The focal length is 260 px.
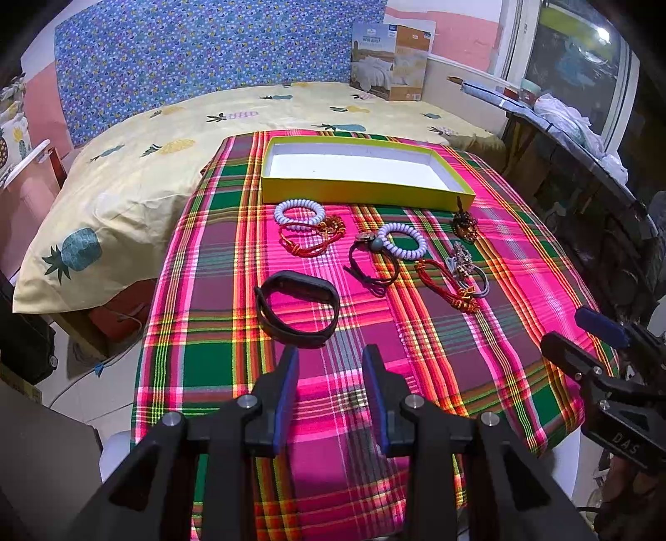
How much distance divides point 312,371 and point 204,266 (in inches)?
5.27

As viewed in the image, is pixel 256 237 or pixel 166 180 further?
pixel 166 180

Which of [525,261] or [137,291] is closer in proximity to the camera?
[525,261]

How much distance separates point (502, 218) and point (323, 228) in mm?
291

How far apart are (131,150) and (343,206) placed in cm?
79.3

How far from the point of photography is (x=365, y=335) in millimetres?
188

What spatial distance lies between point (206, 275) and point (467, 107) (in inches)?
62.70

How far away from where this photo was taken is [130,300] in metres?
0.563

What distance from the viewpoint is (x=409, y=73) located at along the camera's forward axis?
3.471 feet

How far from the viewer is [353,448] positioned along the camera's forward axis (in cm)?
13.5

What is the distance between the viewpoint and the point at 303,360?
0.171m

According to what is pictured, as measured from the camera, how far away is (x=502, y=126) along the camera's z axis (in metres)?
0.925

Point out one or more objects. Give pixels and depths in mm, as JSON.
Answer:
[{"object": "plaid cloth", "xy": [217, 300], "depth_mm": 192}]

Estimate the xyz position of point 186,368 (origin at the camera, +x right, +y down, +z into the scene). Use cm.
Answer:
(-10.0, 5.8, 15.3)

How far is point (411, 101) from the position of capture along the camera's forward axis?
1209 millimetres

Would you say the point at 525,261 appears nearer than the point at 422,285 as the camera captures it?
No

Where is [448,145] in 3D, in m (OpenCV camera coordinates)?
(0.447, -0.522, 0.775)

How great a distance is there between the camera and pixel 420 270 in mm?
233
